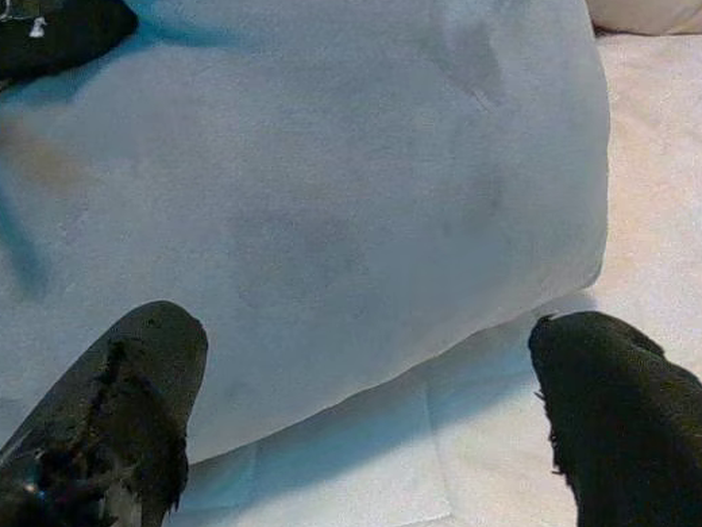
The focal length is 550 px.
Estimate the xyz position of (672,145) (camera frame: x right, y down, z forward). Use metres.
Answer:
(0.323, -0.118, 0.570)

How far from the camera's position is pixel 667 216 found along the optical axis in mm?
466

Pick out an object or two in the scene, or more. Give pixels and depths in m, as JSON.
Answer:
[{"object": "pillow", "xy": [326, 191], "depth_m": 0.237}]

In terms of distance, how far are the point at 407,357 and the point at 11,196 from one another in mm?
196

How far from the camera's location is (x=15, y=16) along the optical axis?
19.8cm

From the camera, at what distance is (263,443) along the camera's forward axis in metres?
0.32

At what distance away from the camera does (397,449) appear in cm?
30.5

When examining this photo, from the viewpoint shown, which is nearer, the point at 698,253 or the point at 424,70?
the point at 424,70

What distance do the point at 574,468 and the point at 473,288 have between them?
20.2cm

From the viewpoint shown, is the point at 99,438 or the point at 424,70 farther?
the point at 424,70

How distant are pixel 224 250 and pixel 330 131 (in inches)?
2.66

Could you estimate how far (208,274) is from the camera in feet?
0.76

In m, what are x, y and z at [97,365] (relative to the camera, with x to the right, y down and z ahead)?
(-0.034, 0.014, 0.071)

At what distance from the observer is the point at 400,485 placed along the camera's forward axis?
286 millimetres

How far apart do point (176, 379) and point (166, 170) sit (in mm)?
158

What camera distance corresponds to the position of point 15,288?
21.5cm

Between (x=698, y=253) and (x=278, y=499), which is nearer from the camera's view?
(x=278, y=499)

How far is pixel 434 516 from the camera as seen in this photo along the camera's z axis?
269mm
